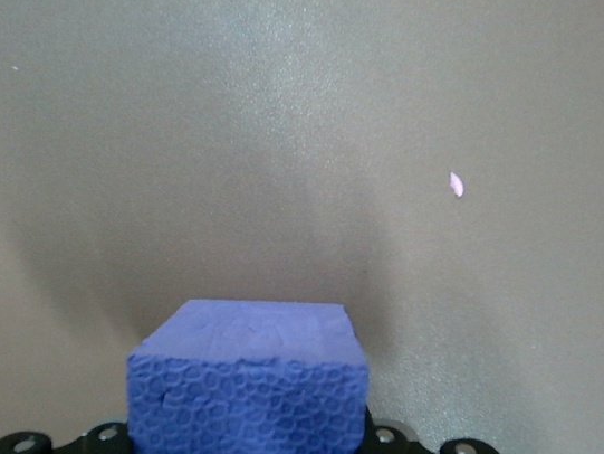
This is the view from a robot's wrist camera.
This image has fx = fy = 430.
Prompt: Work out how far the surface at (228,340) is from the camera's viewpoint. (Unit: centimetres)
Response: Approx. 11.7 centimetres

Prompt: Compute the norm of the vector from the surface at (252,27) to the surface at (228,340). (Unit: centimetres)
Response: Approx. 11.1 centimetres

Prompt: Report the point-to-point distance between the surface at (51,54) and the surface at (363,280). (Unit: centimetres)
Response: Approx. 14.5 centimetres

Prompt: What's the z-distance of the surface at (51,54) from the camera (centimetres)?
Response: Approx. 16.2 centimetres

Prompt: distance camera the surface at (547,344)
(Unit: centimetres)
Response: Approx. 15.9 centimetres

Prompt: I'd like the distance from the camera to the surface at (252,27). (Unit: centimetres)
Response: Approx. 15.8 centimetres

